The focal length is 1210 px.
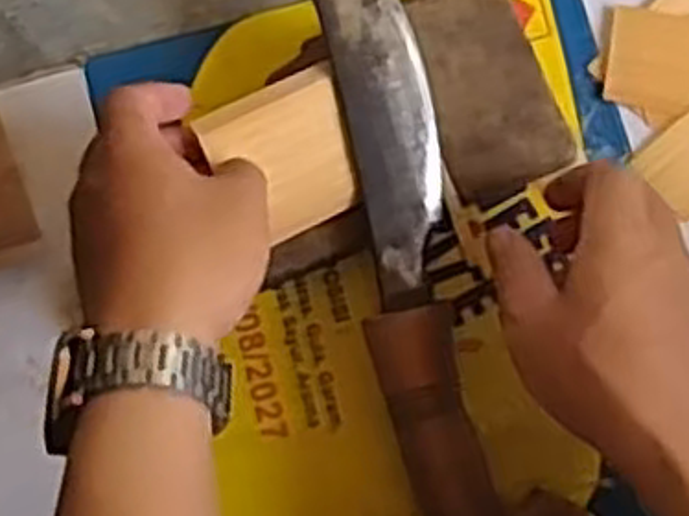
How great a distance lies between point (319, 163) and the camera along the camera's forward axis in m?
0.557

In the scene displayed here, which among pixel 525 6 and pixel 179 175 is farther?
pixel 525 6

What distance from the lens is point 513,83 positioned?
22.83 inches

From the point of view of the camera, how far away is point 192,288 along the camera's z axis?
0.441 m

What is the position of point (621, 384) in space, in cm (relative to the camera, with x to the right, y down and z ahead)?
(10.2, 4.6, 45.0)

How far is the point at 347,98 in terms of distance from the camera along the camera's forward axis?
555 millimetres

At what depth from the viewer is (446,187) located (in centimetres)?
57.1

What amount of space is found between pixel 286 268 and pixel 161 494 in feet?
0.611

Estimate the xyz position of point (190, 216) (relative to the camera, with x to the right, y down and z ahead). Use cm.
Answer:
(-5.8, -1.6, 45.6)

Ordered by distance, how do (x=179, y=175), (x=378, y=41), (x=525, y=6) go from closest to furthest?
(x=179, y=175)
(x=378, y=41)
(x=525, y=6)

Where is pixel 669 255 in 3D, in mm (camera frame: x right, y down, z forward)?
(132, -1, 490)

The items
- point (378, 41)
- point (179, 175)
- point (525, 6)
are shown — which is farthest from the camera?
point (525, 6)

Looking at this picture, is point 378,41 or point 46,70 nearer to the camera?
point 378,41

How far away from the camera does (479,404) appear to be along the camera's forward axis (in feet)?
1.919

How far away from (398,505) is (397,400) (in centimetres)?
6.3

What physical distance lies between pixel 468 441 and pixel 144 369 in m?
0.188

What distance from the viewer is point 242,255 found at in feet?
1.526

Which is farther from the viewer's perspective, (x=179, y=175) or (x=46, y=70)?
(x=46, y=70)

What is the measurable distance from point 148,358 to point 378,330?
0.157m

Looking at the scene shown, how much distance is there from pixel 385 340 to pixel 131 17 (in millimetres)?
228

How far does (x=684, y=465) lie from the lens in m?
0.431

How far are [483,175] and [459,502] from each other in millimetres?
150

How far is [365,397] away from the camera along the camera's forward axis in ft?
1.925
